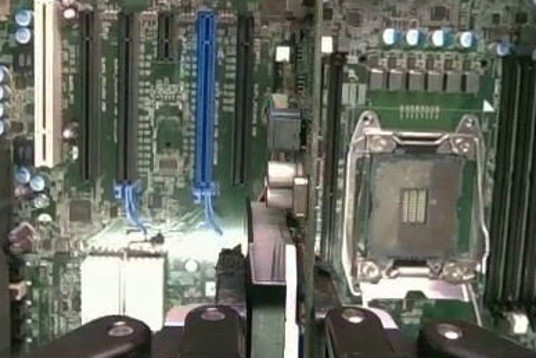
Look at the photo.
From where the camera sits, is the CPU socket closer or farther than the gpu?
[a] closer
[b] farther

b

Is the CPU socket positioned on the right or on the left of the gpu, as seen in the image?
[a] left
[b] right

b

Is the width of the CPU socket larger than 1 inch?
[a] No
[b] Yes

b

